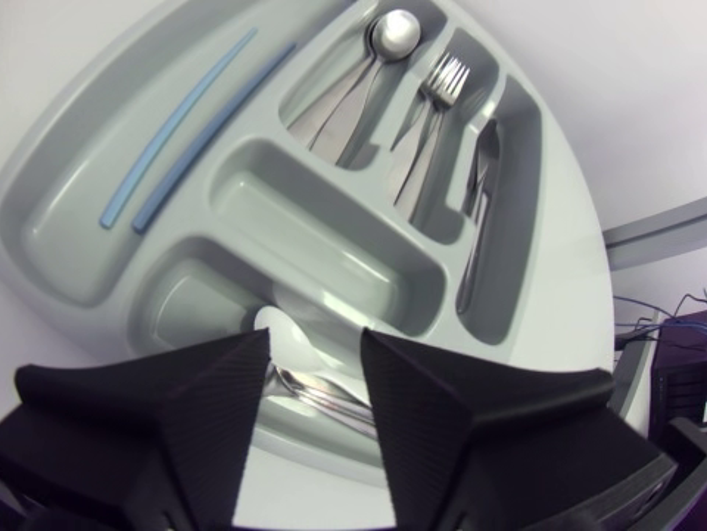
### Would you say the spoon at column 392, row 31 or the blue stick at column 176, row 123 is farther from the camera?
In terms of distance to the camera, between the spoon at column 392, row 31 and the blue stick at column 176, row 123 the larger belongs to the spoon.

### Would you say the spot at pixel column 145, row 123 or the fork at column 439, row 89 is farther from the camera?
In terms of distance to the camera, between the spot at pixel column 145, row 123 and the fork at column 439, row 89 the larger belongs to the fork at column 439, row 89.

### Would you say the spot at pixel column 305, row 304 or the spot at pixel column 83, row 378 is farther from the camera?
In terms of distance to the camera, between the spot at pixel column 305, row 304 and the spot at pixel column 83, row 378 the larger belongs to the spot at pixel column 305, row 304.

